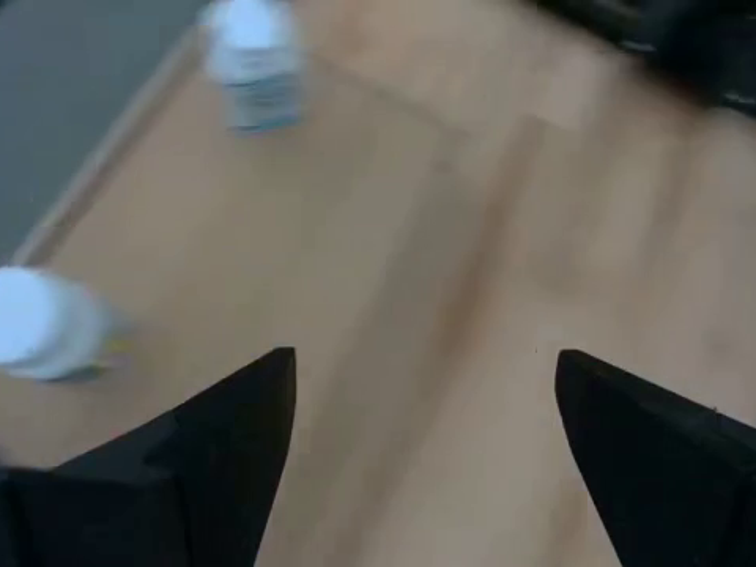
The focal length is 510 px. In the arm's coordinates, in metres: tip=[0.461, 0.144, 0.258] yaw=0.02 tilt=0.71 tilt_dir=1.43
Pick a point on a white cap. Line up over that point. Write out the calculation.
White cap: at (2, 317)
Where the gripper would land: (356, 444)
Gap right in the image ≈ -0.159 m
Gap up in the image ≈ 0.042 m
Image right, in the arm's axes = (cos(yaw), sin(yaw)) = (cos(0.02), sin(0.02)) = (1.000, 0.020)
Image up, in the arm's axes = (-sin(yaw), cos(yaw)) = (-0.020, 1.000)
Move = gap right · image right + gap up · image up = -0.159 · (1.000, 0.020) + 0.042 · (-0.020, 1.000) = (-0.160, 0.039) m
Goal = tip + move = (0.461, 0.144) + (-0.160, 0.039) = (0.301, 0.183) m
Distance to move = √((-0.160)² + 0.039²) = 0.165 m
Lined up before moving (within 0.02 m)? 0.165 ≥ 0.02, so no
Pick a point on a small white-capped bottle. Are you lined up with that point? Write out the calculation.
Small white-capped bottle: at (254, 54)
Where the gripper would land: (356, 444)
Gap right in the image ≈ -0.071 m
Gap up in the image ≈ 0.205 m
Image right, in the arm's axes = (cos(yaw), sin(yaw)) = (cos(0.02), sin(0.02)) = (1.000, 0.020)
Image up, in the arm's axes = (-sin(yaw), cos(yaw)) = (-0.020, 1.000)
Move = gap right · image right + gap up · image up = -0.071 · (1.000, 0.020) + 0.205 · (-0.020, 1.000) = (-0.075, 0.204) m
Goal = tip + move = (0.461, 0.144) + (-0.075, 0.204) = (0.386, 0.348) m
Distance to move = √((-0.075)² + 0.204²) = 0.217 m
Lined up (within 0.02 m)? 0.217 ≥ 0.02, so no
